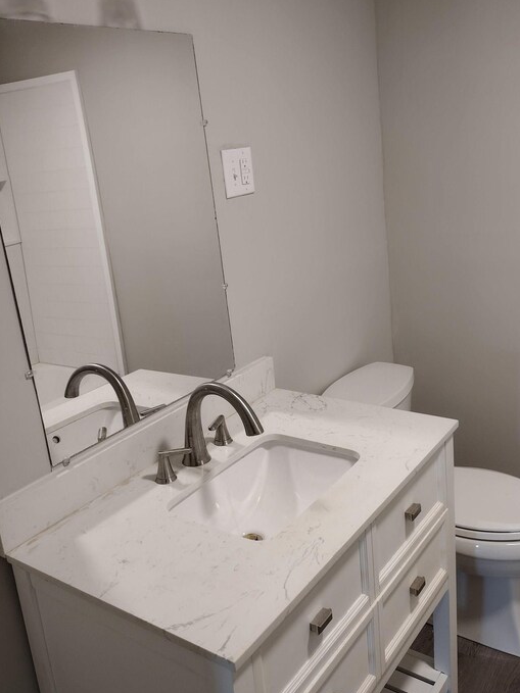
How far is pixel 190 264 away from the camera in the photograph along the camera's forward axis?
5.37ft

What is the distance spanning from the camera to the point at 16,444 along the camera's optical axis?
125cm

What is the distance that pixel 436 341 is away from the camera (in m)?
2.48

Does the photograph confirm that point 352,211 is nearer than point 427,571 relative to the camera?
No

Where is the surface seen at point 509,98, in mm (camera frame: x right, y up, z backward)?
(771, 768, -2086)

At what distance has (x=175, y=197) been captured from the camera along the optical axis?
5.19 feet

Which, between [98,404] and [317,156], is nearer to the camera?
[98,404]

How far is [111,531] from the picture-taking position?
4.13 ft

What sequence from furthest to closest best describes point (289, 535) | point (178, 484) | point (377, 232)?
point (377, 232) → point (178, 484) → point (289, 535)

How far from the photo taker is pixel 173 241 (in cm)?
159

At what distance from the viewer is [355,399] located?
2093mm

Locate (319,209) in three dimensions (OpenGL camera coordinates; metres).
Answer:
(0.18, 0.42, -2.07)

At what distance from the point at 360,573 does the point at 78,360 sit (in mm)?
677

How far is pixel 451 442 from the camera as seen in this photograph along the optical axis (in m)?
1.58

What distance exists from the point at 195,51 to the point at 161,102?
0.17m

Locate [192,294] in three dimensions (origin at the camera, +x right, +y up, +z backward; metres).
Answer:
(-0.16, 0.13, -1.65)

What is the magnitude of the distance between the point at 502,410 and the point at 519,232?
2.08ft

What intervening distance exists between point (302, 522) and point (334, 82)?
1424 millimetres

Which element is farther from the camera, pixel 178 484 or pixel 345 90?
pixel 345 90

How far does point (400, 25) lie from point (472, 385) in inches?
49.5

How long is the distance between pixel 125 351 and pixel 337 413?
535 mm

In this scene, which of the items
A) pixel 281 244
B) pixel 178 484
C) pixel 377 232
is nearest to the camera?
pixel 178 484

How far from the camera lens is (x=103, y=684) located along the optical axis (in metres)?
1.21
